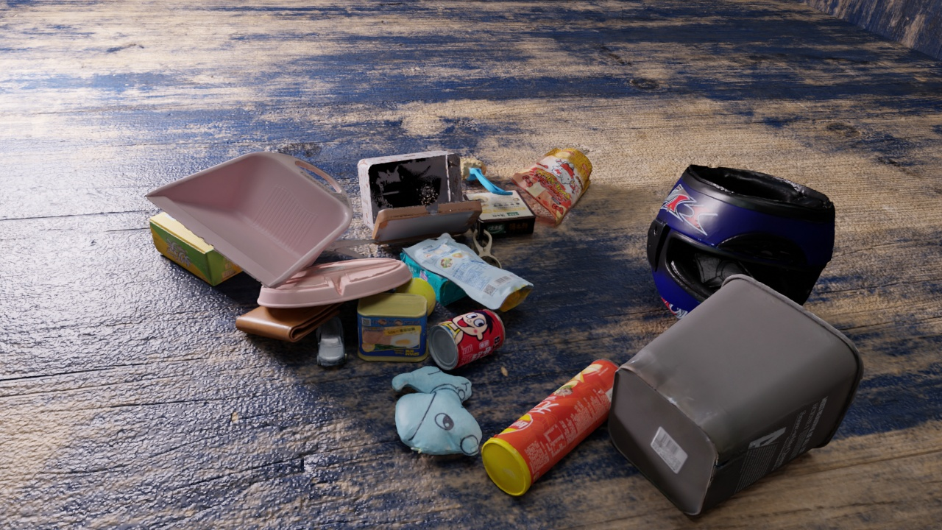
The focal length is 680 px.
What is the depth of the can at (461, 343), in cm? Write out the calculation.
Endpoints: (429, 353), (503, 323)
Real size ≈ 11.2 cm
Size in pixels = √((503 - 429)² + (353 - 323)²) = 80 px
Depth = focal length × real size / size in pixels = 680 × 11.2 / 80 = 95.2 cm
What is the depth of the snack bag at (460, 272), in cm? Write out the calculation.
Endpoints: (419, 242), (520, 303)
Real size ≈ 18.2 cm
Size in pixels = √((520 - 419)² + (303 - 242)²) = 118 px
Depth = focal length × real size / size in pixels = 680 × 18.2 / 118 = 104.9 cm
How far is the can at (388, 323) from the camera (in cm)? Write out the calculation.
Endpoints: (357, 327), (426, 327)
Real size ≈ 9.8 cm
Size in pixels = 426 - 357 = 69 px
Depth = focal length × real size / size in pixels = 680 × 9.8 / 69 = 96.6 cm
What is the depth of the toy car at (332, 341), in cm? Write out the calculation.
Endpoints: (329, 319), (334, 366)
Real size ≈ 6.7 cm
Size in pixels = √((334 - 329)² + (366 - 319)²) = 47 px
Depth = focal length × real size / size in pixels = 680 × 6.7 / 47 = 96.9 cm
